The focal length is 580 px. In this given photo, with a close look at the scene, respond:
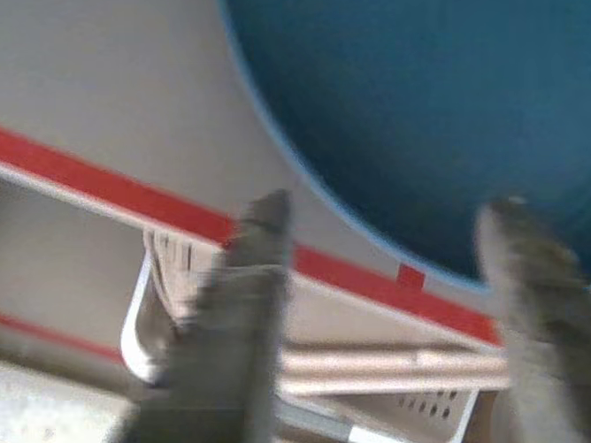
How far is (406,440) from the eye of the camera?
1.350ft

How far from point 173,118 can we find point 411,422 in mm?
338

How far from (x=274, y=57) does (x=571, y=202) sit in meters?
0.121

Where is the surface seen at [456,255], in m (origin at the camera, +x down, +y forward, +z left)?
(0.011, 0.177, -0.051)

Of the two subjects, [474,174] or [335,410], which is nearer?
[474,174]

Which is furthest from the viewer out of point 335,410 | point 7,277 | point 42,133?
point 7,277

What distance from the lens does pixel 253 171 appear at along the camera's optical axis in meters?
0.177

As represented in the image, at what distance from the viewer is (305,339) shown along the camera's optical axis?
280 mm

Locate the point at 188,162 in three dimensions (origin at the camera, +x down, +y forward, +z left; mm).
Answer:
(-17, 172, 31)

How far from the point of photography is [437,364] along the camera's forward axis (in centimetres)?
29.0

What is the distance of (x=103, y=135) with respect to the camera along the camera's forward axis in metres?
0.166

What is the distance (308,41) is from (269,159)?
4.1 cm

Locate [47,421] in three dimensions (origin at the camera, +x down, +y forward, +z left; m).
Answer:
(0.202, 0.589, 0.249)

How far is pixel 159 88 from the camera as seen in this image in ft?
0.564

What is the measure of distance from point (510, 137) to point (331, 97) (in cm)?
7.3

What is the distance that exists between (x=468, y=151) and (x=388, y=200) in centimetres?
4.3

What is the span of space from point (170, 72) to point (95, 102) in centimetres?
2.3

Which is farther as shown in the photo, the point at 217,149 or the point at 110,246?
the point at 110,246

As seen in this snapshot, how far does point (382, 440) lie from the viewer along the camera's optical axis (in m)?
0.408

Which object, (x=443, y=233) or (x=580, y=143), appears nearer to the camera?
(x=443, y=233)

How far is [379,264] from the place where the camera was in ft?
0.613

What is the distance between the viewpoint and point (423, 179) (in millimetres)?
193

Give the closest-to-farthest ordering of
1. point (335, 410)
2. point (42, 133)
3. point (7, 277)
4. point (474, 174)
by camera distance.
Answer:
point (42, 133)
point (474, 174)
point (335, 410)
point (7, 277)
